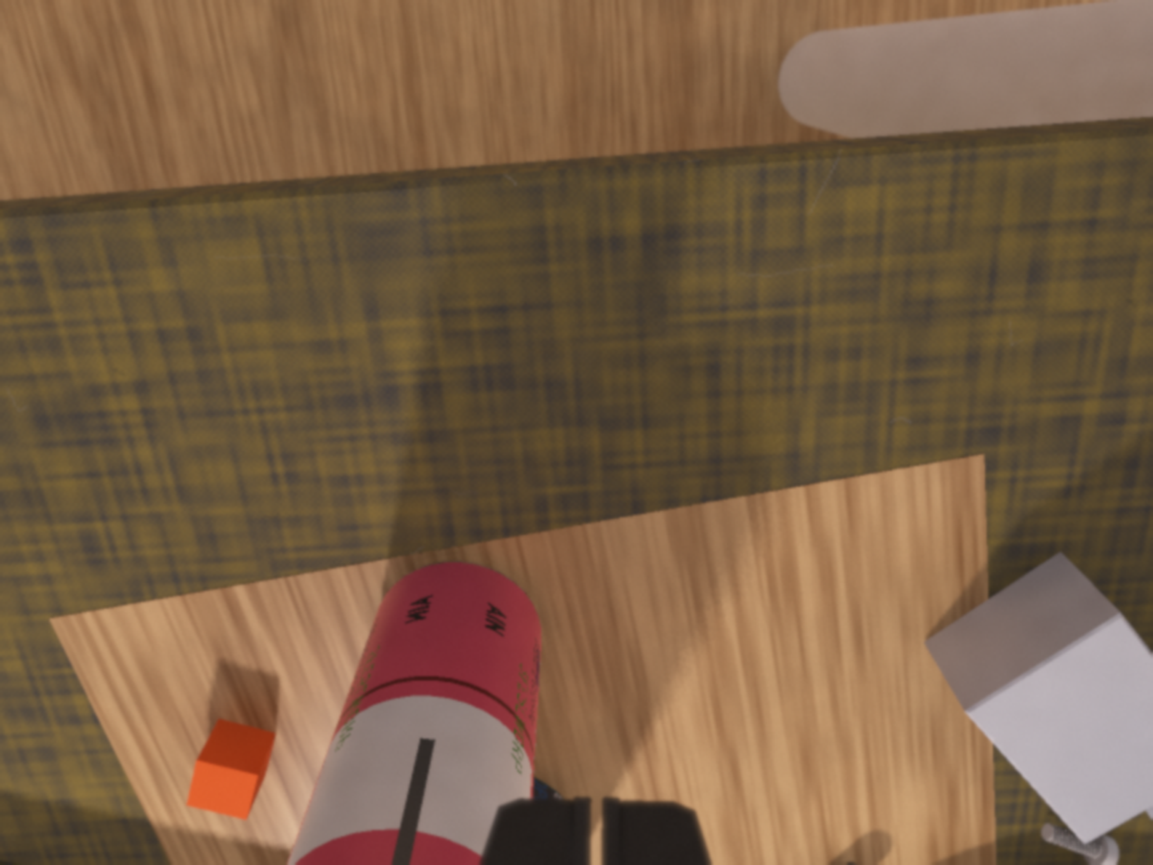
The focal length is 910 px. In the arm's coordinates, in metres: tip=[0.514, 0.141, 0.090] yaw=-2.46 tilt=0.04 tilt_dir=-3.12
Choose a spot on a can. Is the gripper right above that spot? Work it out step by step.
Can: pixel (431, 724)
Spot straight below the gripper: (583, 320)
Offset right in the picture: about -0.036 m
Offset up in the picture: about -0.076 m
Picture right, in the arm's axes = (cos(yaw), sin(yaw)) = (cos(-2.46), sin(-2.46)) = (-0.777, -0.630)
Picture up, in the arm's axes = (-sin(yaw), cos(yaw)) = (0.630, -0.777)
Move = offset right * picture right + offset up * picture up = -0.036 * (-0.777, -0.630) + (-0.076) * (0.630, -0.777) = (-0.020, 0.082) m
Target = tip + move = (0.514, 0.141) + (-0.020, 0.082) = (0.494, 0.223) m
Length of the move = sqrt((-0.020)^2 + 0.082^2) = 0.084 m
Lined up (within 0.02 m)? 0.084 >= 0.02, so no
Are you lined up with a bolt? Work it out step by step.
Bolt: pixel (1091, 852)
Spot straight below the gripper: (583, 320)
Offset right in the picture: about 0.181 m
Offset up in the picture: about -0.192 m
Picture right, in the arm's axes = (cos(yaw), sin(yaw)) = (cos(-2.46), sin(-2.46)) = (-0.777, -0.630)
Picture up, in the arm's axes = (-sin(yaw), cos(yaw)) = (0.630, -0.777)
Move = offset right * picture right + offset up * picture up = 0.181 * (-0.777, -0.630) + (-0.192) * (0.630, -0.777) = (-0.262, 0.035) m
Target = tip + move = (0.514, 0.141) + (-0.262, 0.035) = (0.252, 0.176) m
Length of the move = sqrt((-0.262)^2 + 0.035^2) = 0.264 m
Lined up (within 0.02 m)? 0.264 >= 0.02, so no
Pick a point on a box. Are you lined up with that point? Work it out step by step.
Box: pixel (1059, 692)
Spot straight below the gripper: (583, 320)
Offset right in the picture: about 0.138 m
Offset up in the picture: about -0.100 m
Picture right, in the arm's axes = (cos(yaw), sin(yaw)) = (cos(-2.46), sin(-2.46)) = (-0.777, -0.630)
Picture up, in the arm's axes = (-sin(yaw), cos(yaw)) = (0.630, -0.777)
Move = offset right * picture right + offset up * picture up = 0.138 * (-0.777, -0.630) + (-0.100) * (0.630, -0.777) = (-0.170, -0.009) m
Target = tip + move = (0.514, 0.141) + (-0.170, -0.009) = (0.344, 0.132) m
Length of the move = sqrt((-0.170)^2 + (-0.009)^2) = 0.170 m
Lined up (within 0.02 m)? 0.170 >= 0.02, so no
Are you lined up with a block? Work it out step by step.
Block: pixel (231, 769)
Spot straight below the gripper: (583, 320)
Offset right in the picture: about -0.112 m
Offset up in the picture: about -0.143 m
Picture right, in the arm's axes = (cos(yaw), sin(yaw)) = (cos(-2.46), sin(-2.46)) = (-0.777, -0.630)
Picture up, in the arm's axes = (-sin(yaw), cos(yaw)) = (0.630, -0.777)
Move = offset right * picture right + offset up * picture up = -0.112 * (-0.777, -0.630) + (-0.143) * (0.630, -0.777) = (-0.003, 0.182) m
Target = tip + move = (0.514, 0.141) + (-0.003, 0.182) = (0.511, 0.323) m
Length of the move = sqrt((-0.003)^2 + 0.182^2) = 0.182 m
Lined up (within 0.02 m)? 0.182 >= 0.02, so no
